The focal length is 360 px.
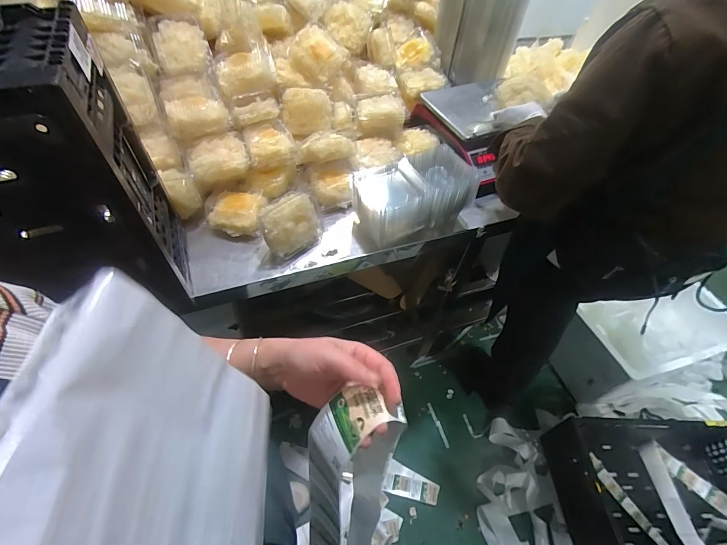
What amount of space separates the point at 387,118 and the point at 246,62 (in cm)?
33.5

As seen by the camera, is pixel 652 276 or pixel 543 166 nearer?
pixel 543 166

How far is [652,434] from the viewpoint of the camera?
3.989ft

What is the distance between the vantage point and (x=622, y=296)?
2.486ft

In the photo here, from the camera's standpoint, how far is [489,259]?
55.98 inches

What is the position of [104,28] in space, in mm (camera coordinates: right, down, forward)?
(-503, -475, 692)

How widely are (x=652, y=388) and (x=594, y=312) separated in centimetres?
33.5

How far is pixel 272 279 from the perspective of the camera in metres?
0.697

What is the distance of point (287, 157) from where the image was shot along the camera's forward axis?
764mm

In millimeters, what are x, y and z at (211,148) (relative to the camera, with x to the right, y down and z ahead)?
(-314, -256, 734)

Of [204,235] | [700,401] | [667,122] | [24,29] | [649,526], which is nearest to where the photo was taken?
[24,29]

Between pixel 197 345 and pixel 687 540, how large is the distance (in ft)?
5.013

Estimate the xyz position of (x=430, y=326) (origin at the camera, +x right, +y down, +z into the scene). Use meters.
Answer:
(0.249, 0.201, 1.336)

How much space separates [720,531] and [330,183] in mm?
1567

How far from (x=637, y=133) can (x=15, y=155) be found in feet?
2.356

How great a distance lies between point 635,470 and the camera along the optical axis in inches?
48.01

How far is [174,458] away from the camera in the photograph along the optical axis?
20.7 cm

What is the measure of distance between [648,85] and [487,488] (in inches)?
46.83

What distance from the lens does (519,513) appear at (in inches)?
43.65

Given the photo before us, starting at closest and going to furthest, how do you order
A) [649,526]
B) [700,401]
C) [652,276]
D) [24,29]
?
[24,29] → [652,276] → [649,526] → [700,401]

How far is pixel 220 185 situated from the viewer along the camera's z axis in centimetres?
75.9

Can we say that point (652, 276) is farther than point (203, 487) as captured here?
Yes

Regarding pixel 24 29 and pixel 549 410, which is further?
pixel 549 410
